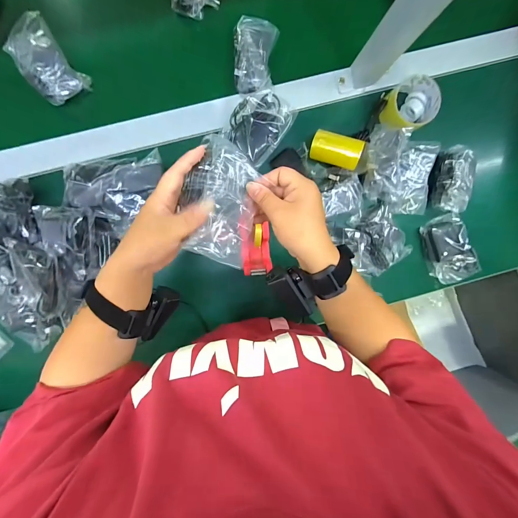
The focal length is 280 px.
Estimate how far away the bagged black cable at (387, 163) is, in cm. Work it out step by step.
Edge pixels: (391, 128), (375, 200)
Physical span: about 13.1 cm
Span in the image = sqrt((391 - 375)^2 + (200 - 128)^2) = 74 px
Depth = focal length * physical span / span in the image = 280 * 13.1 / 74 = 49.6 cm
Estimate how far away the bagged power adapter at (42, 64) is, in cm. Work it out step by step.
Edge pixels: (15, 23), (72, 97)
Physical span: about 15.5 cm
Span in the image = sqrt((72 - 15)^2 + (97 - 23)^2) = 93 px
Depth = focal length * physical span / span in the image = 280 * 15.5 / 93 = 46.7 cm
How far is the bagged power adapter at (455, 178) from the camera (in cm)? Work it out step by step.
Edge pixels: (457, 144), (447, 212)
Physical span: about 12.9 cm
Span in the image = sqrt((457 - 447)^2 + (212 - 144)^2) = 69 px
Depth = focal length * physical span / span in the image = 280 * 12.9 / 69 = 52.3 cm
